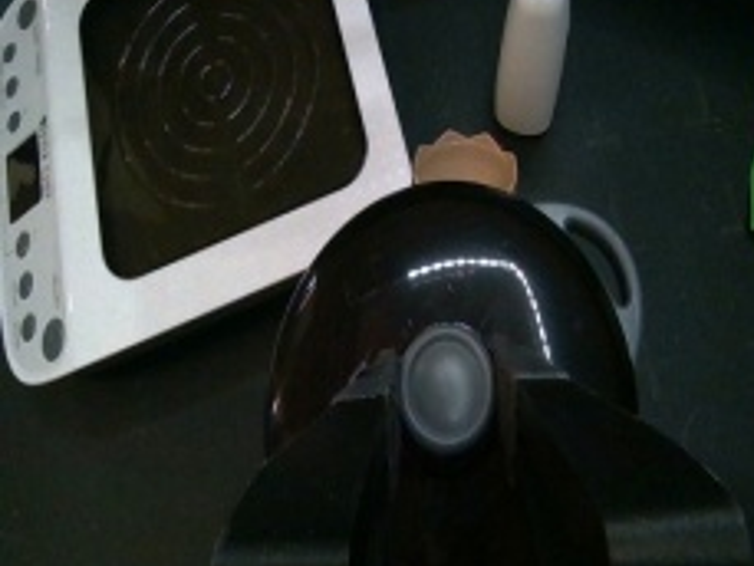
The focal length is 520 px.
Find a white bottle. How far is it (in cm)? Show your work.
Location: (538, 24)
Opposite edges: (504, 23), (566, 32)
Size in pixels = sqrt((566 - 504)**2 + (32 - 23)**2) = 63 px
True size ~ 2.5 cm
Distance = focal length * true size / size in pixels = 520 * 2.5 / 63 = 20.6 cm
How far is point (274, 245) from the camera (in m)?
0.21
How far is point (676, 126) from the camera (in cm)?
24.4
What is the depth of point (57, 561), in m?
0.22
